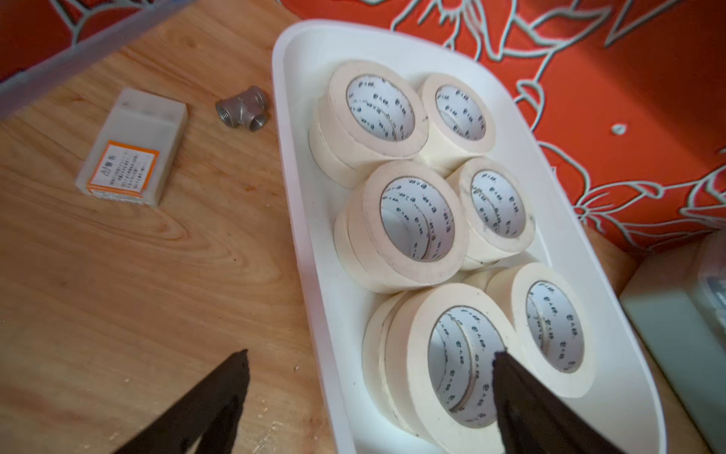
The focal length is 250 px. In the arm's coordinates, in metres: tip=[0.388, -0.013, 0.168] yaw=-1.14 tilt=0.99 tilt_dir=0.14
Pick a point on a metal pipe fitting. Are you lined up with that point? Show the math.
Metal pipe fitting: at (243, 109)
Spot straight below the gripper: (323, 361)
Gap right in the image ≈ -0.084 m
Gap up in the image ≈ 0.216 m
Image right, in the arm's axes = (cos(yaw), sin(yaw)) = (cos(-1.14), sin(-1.14)) = (0.418, -0.909)
Image up, in the arm's axes = (-sin(yaw), cos(yaw)) = (0.909, 0.418)
Move = gap right × image right + gap up × image up = -0.084 × (0.418, -0.909) + 0.216 × (0.909, 0.418) = (0.161, 0.167) m
New position = tip + move = (0.388, -0.013) + (0.161, 0.167) = (0.549, 0.154) m
Distance to move = √(0.161² + 0.167²) = 0.232 m
Lined up (within 0.02 m)? 0.232 ≥ 0.02, so no
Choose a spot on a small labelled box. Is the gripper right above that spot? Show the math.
Small labelled box: at (127, 166)
Spot straight below the gripper: (323, 361)
Gap right in the image ≈ -0.154 m
Gap up in the image ≈ 0.132 m
Image right, in the arm's axes = (cos(yaw), sin(yaw)) = (cos(-1.14), sin(-1.14)) = (0.418, -0.909)
Image up, in the arm's axes = (-sin(yaw), cos(yaw)) = (0.909, 0.418)
Move = gap right × image right + gap up × image up = -0.154 × (0.418, -0.909) + 0.132 × (0.909, 0.418) = (0.056, 0.195) m
New position = tip + move = (0.388, -0.013) + (0.056, 0.195) = (0.444, 0.182) m
Distance to move = √(0.056² + 0.195²) = 0.203 m
Lined up (within 0.02 m)? 0.203 ≥ 0.02, so no
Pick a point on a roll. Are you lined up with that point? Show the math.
Roll: at (548, 341)
Spot straight below the gripper: (323, 361)
Gap right in the image ≈ 0.261 m
Gap up in the image ≈ 0.014 m
Image right, in the arm's axes = (cos(yaw), sin(yaw)) = (cos(-1.14), sin(-1.14)) = (0.418, -0.909)
Image up, in the arm's axes = (-sin(yaw), cos(yaw)) = (0.909, 0.418)
Move = gap right × image right + gap up × image up = 0.261 × (0.418, -0.909) + 0.014 × (0.909, 0.418) = (0.122, -0.231) m
New position = tip + move = (0.388, -0.013) + (0.122, -0.231) = (0.510, -0.244) m
Distance to move = √(0.122² + (-0.231)²) = 0.261 m
Lined up (within 0.02 m)? 0.261 ≥ 0.02, so no
